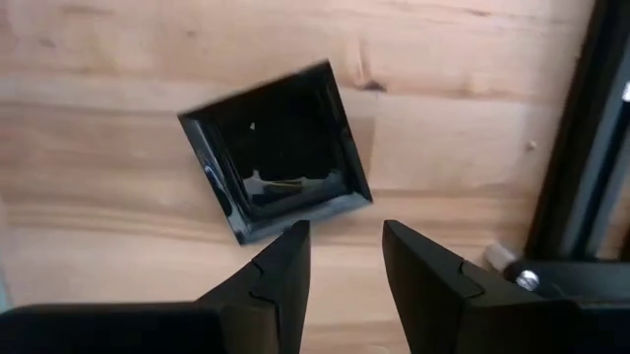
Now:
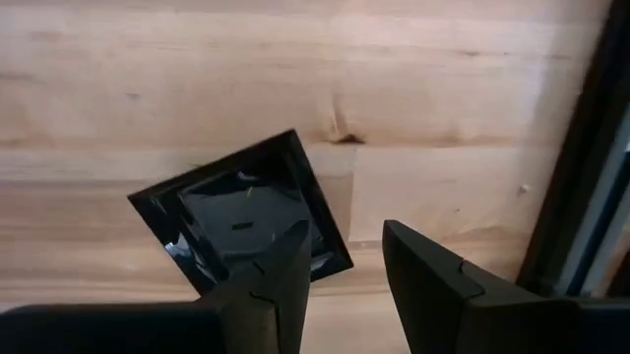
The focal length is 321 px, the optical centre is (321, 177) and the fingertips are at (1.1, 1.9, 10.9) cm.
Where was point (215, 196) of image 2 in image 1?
[252, 126]
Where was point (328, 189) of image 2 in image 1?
[354, 131]
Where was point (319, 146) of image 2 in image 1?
[346, 89]
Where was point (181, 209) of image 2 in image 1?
[221, 137]
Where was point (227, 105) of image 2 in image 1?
[269, 46]
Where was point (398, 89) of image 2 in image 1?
[417, 42]
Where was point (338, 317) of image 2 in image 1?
[350, 269]
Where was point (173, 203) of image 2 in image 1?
[215, 129]
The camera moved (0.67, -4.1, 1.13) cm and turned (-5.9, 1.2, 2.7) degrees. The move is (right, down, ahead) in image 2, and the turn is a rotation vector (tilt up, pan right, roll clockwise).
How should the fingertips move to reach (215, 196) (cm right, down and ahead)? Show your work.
Match in image 1: (252, 126)
Lens distortion: small
Corrected for the turn = (252, 126) rotated by (5.9, -1.2, -2.7) degrees = (240, 95)
Shift in y = 95 - 196 = -101 px
Pixels from centre = 95 - 177 = -82 px
Depth = (focal length × move down - pixels from centre × move ahead) / shift = (321 × (-4.1) - (-82) × 1.13) / (-101) = (-1316.1 - (-92.66)) / (-101) = -1223.44 / (-101) = 12.1 cm
Right of the camera = (x - centre x) × depth / focal length = (215 - 321) × 12.1 / 321 = -4.0 cm
Down from the camera = (y - centre y) × depth / focal length = (196 - 177) × 12.1 / 321 = 0.7 cm
From the fingertips = (right, down, depth) - fingertips = (-4.0, 0.7, 12.1) - (1.1, 1.9, 10.9) = (-5.1, -1.2, 1.2) cm
Is that point where the fingertips would close? no
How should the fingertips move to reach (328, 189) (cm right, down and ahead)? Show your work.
Match in image 1: (354, 131)
Lens distortion: small
Corrected for the turn = (354, 131) rotated by (5.9, -1.2, -2.7) degrees = (345, 95)
Shift in y = 95 - 189 = -94 px
Pixels from centre = 95 - 177 = -82 px
Depth = (focal length × move down - pixels from centre × move ahead) / shift = (321 × (-4.1) - (-82) × 1.13) / (-94) = (-1316.1 - (-92.66)) / (-94) = -1223.44 / (-94) = 13.0 cm
Right of the camera = (x - centre x) × depth / focal length = (328 - 321) × 13.0 / 321 = 0.3 cm
Down from the camera = (y - centre y) × depth / focal length = (189 - 177) × 13.0 / 321 = 0.5 cm
From the fingertips = (right, down, depth) - fingertips = (0.3, 0.5, 13.0) - (1.1, 1.9, 10.9) = (-0.8, -1.4, 2.1) cm
Is that point where the fingertips would close? no
